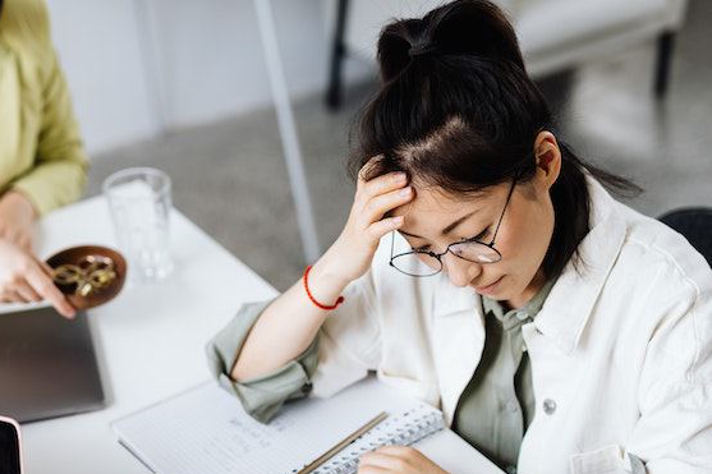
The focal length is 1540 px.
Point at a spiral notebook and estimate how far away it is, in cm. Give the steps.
Pixel: (270, 447)
Endpoints: (132, 452), (441, 424)
Apparent span = √((441 - 132)² + (452 - 424)²) = 310 px
Real span ≈ 29.2 cm
Depth = focal length × real span / apparent span = 1540 × 29.2 / 310 = 145.1 cm
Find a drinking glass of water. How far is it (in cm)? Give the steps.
Pixel: (142, 220)
Endpoints: (132, 169), (152, 281)
Apparent span = √((152 - 132)² + (281 - 169)²) = 114 px
Real span ≈ 12.9 cm
Depth = focal length × real span / apparent span = 1540 × 12.9 / 114 = 174.3 cm
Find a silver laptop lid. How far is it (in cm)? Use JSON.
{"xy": [7, 364], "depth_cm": 156.4}
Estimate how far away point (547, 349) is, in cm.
141.9
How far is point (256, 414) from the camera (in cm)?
147.2
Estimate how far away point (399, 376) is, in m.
1.52
